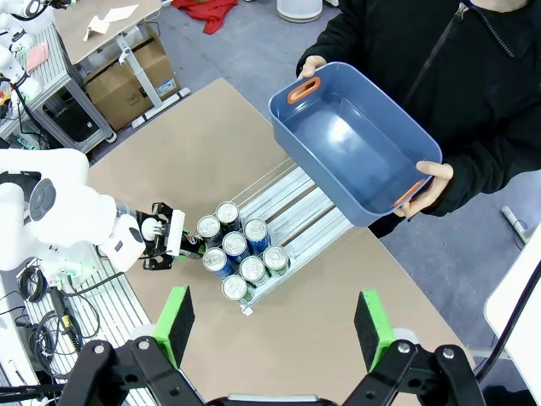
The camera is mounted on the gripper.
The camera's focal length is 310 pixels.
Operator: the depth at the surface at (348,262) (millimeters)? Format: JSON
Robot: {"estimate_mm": 743}
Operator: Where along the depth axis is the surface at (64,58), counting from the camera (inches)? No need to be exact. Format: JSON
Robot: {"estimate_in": 58}
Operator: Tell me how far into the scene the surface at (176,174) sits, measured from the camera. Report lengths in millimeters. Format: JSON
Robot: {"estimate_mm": 871}
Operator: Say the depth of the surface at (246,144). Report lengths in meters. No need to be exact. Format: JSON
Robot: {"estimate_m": 0.89}
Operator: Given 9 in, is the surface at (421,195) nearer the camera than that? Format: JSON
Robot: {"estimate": false}
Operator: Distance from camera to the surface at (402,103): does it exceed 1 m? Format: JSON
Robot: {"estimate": false}
